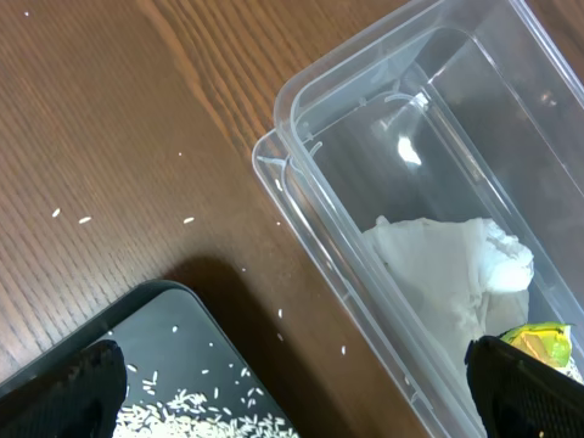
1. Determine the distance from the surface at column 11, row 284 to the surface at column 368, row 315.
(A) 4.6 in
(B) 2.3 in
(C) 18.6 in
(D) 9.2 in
D
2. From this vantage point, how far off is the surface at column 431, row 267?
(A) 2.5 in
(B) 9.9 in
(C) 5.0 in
B
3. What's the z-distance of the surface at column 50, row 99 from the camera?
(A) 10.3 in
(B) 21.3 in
A
